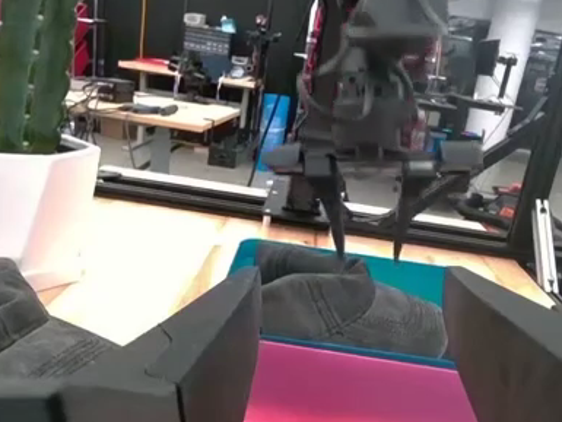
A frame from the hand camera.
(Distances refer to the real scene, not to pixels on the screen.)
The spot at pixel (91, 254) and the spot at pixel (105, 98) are one thousand eight hundred ninety-four millimetres apart.
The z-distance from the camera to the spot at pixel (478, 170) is three hundred eighty-eight millimetres.
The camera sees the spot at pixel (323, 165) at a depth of three hundred ninety-seven millimetres.
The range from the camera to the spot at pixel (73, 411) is thirty-seven millimetres.
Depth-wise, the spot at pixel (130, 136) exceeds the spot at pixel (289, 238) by two thousand one hundred twenty-eight millimetres.
